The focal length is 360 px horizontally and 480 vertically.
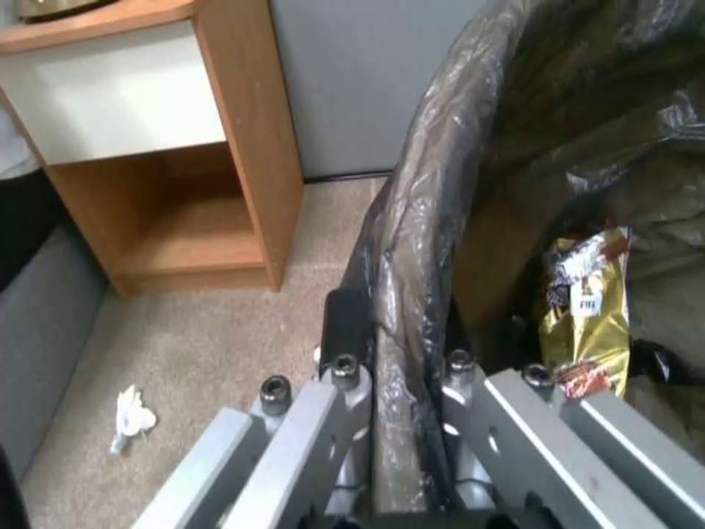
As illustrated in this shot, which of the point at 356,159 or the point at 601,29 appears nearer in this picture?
the point at 601,29

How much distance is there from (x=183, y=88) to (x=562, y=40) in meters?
0.571

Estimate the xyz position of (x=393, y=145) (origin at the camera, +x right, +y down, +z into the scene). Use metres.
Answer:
(0.109, -0.241, 0.952)

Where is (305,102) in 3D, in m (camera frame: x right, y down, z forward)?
(-0.115, -0.314, 0.912)

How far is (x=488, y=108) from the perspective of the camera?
112 millimetres

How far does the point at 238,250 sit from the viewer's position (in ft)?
2.668

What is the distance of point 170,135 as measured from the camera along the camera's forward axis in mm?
619

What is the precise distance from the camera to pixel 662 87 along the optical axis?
162 millimetres

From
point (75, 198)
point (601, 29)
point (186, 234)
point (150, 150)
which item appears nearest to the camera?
point (601, 29)

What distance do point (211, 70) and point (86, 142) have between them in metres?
0.278

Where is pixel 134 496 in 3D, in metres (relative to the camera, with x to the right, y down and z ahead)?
(-0.360, 0.283, 0.595)

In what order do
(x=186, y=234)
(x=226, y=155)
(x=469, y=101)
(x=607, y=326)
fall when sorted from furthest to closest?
(x=226, y=155)
(x=186, y=234)
(x=607, y=326)
(x=469, y=101)

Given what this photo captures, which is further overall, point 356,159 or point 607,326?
point 356,159

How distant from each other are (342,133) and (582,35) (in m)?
0.834

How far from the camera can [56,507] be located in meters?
0.604

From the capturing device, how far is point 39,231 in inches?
27.41

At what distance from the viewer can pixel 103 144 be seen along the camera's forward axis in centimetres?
64.3

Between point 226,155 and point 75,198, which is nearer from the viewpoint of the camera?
point 75,198

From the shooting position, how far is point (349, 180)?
3.316ft

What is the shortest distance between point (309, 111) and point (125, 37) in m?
0.455

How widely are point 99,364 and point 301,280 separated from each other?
1.462 feet

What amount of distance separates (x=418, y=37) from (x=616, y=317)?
0.728 meters

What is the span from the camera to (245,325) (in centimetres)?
76.2
